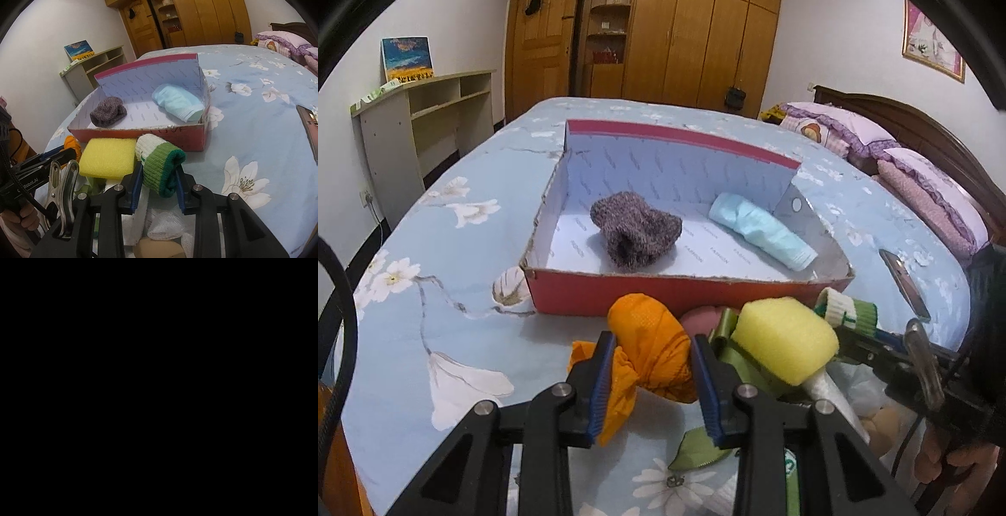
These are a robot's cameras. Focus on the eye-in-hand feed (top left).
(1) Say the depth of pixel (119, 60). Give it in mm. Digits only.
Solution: 1843
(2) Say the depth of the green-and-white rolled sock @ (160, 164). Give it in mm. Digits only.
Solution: 96
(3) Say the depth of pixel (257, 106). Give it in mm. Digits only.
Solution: 172
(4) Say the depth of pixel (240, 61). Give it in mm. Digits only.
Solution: 401
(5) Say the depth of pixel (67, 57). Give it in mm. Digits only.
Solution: 1045
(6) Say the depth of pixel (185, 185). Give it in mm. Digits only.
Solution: 78
